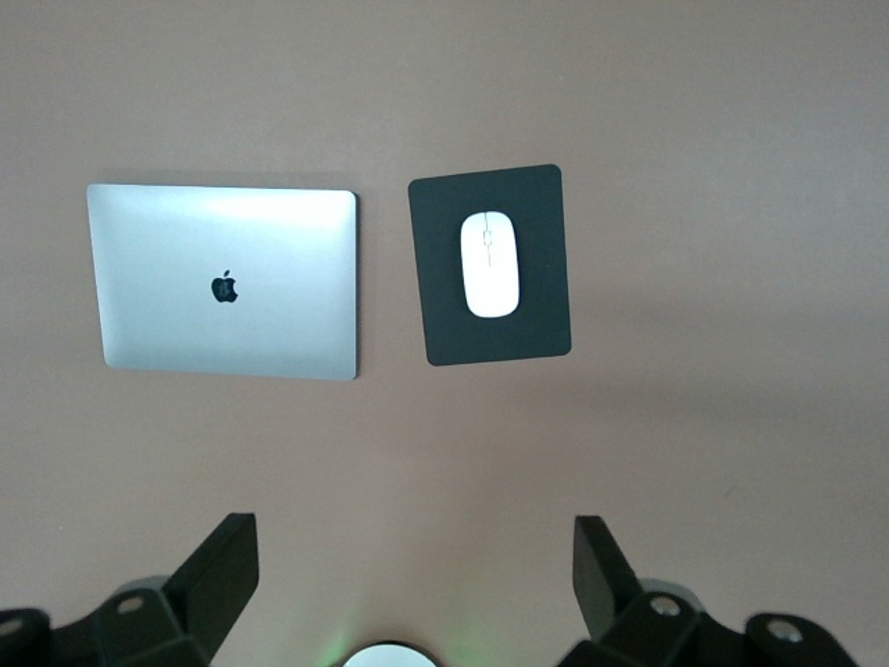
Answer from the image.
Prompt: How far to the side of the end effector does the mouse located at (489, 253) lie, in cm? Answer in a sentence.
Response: The left/right gap between the gripper fingers and the mouse located at (489, 253) measures 5.3cm to the right.

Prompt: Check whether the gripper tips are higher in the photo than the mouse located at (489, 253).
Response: Nope.

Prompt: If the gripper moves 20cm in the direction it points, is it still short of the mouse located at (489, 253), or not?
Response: Yep.

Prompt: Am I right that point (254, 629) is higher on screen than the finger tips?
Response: Nope.

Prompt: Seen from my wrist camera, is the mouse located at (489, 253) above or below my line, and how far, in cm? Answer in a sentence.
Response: From the hand camera's perspective, the mouse located at (489, 253) is offset from the gripper centerline by 11.7cm up.

